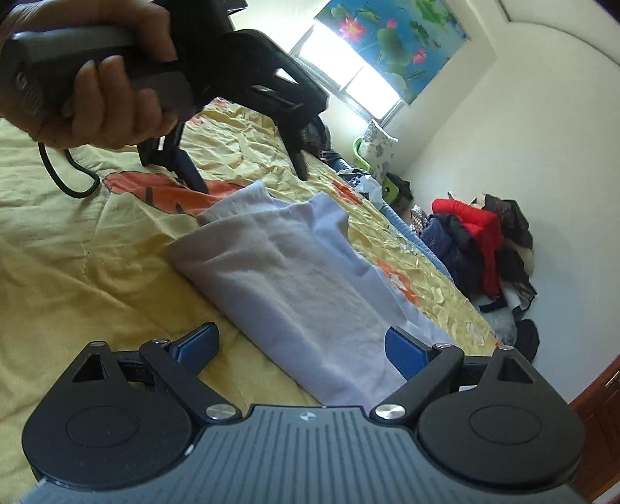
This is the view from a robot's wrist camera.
Measured from the camera, the point at <338, 53> is 181 cm away.
The distance of the point at <460, 113> from the point at <317, 389> is about 311 cm.
The distance between the lens and the point at <188, 91> is 14 cm.
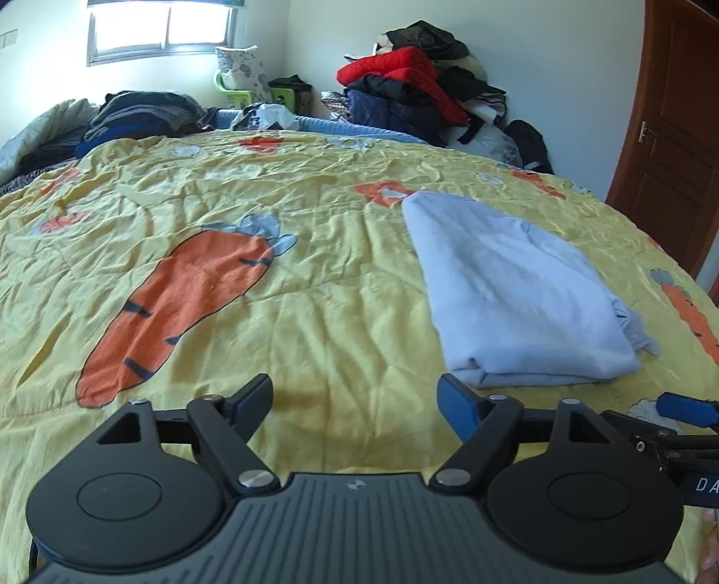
Measured from the camera, the point at <376, 241> is 29 cm away.
The distance of the point at <301, 353> from the point at <206, 534> is about 14 cm.
The distance between the lens and the point at <206, 534> is 4 cm.
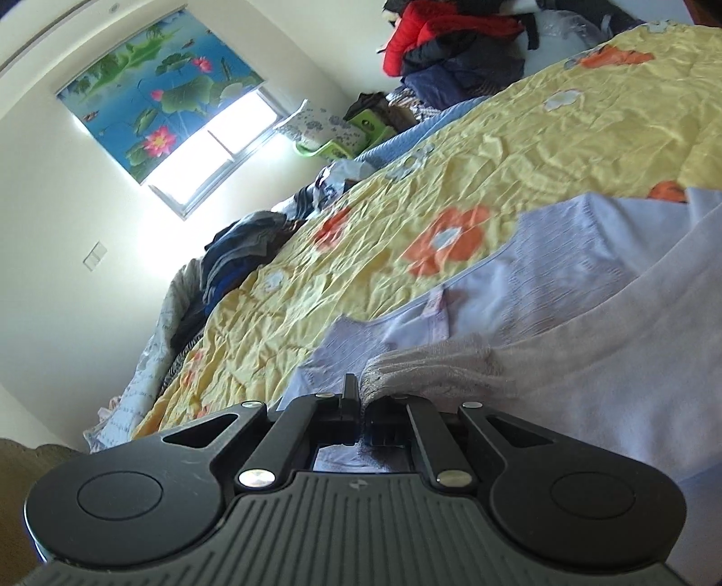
Measured from the camera, the point at <101, 400> is 159 cm away.
The distance of the point at <101, 400> from the point at <309, 39> is about 299 cm.
The distance between the lens and the point at <441, 97> is 113 cm.
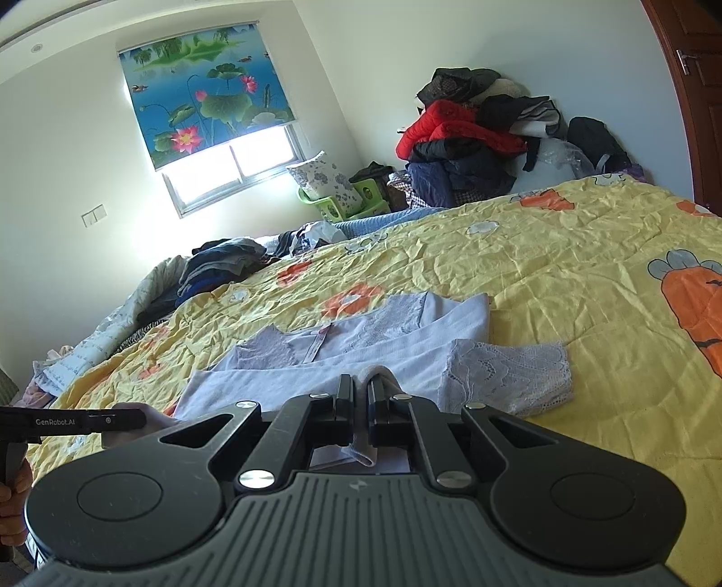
Measured from the camera, the point at <627, 354> is 19 cm away.
The distance of the point at <437, 31> from the point at <456, 126> is about 103 cm.
The distance between the lens and the point at <154, 295> is 115 cm.
